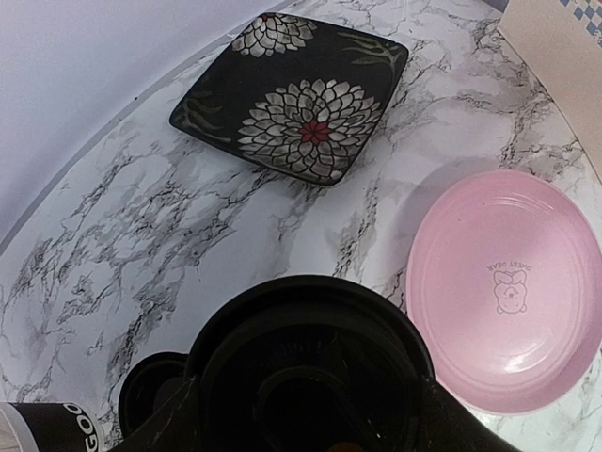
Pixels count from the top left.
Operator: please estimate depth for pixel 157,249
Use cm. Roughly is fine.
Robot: 27
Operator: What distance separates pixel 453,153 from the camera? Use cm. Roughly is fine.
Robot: 27
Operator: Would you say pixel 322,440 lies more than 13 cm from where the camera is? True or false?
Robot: False.
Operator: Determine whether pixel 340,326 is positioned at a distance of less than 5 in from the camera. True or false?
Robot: True.
